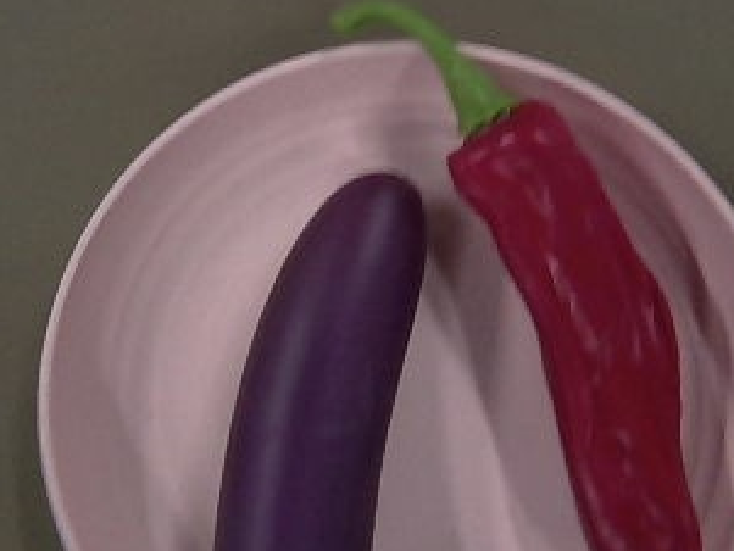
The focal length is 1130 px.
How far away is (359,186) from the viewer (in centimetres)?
31.3

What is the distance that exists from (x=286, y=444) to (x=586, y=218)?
0.324 feet

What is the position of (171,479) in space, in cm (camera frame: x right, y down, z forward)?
(-5.5, 5.7, 32.4)

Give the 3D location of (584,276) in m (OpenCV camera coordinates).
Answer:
(0.057, 0.000, 0.302)

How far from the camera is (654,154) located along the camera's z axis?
304 millimetres

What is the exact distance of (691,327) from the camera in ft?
1.036

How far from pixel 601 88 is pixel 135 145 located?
0.137m

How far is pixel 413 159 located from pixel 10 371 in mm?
132

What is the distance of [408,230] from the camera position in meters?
0.305

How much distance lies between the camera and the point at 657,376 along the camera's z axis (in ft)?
1.003

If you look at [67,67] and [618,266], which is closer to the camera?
[618,266]

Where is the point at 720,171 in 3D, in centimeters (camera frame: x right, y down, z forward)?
(10.1, -3.0, 32.3)

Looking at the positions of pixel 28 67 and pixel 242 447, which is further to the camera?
pixel 28 67

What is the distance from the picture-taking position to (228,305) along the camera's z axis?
326mm

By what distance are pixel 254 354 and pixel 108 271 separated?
1.88 inches

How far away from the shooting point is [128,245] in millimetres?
313

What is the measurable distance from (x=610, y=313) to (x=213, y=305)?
0.111m

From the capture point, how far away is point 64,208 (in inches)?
13.03

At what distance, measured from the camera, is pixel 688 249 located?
0.312 m

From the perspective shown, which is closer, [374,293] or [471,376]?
[374,293]

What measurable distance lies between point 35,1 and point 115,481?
0.471 ft
